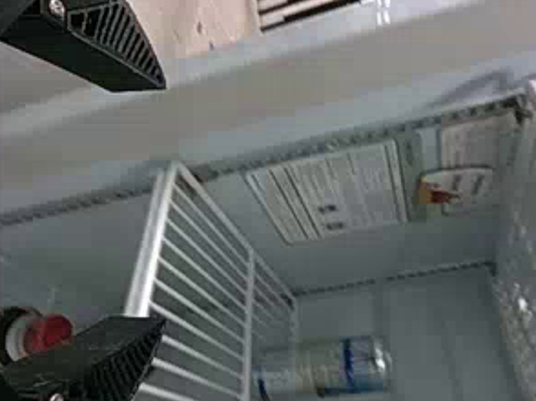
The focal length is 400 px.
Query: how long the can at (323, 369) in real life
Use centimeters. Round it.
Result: About 13 cm
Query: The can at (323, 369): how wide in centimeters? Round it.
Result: About 5 cm
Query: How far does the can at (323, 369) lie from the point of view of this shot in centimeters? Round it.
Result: About 36 cm
